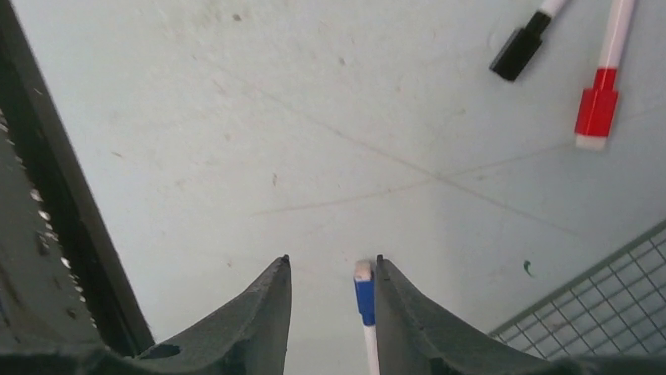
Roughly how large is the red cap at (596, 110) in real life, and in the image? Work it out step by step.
Actual size ≈ 3.3 cm
Opposite edges: (591, 135), (606, 68)
Size in the image = √((606 − 591)² + (135 − 68)²) = 69 px
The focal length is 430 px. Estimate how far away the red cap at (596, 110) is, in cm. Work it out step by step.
Depth = focal length × actual size / size in the image = 430 × 3.3 / 69 = 20.6 cm
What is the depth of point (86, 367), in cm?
3.3
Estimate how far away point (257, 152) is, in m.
0.247
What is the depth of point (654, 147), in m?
0.230
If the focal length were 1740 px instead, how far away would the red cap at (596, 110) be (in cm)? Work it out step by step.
Depth = focal length × actual size / size in the image = 1740 × 3.3 / 69 = 83.2 cm
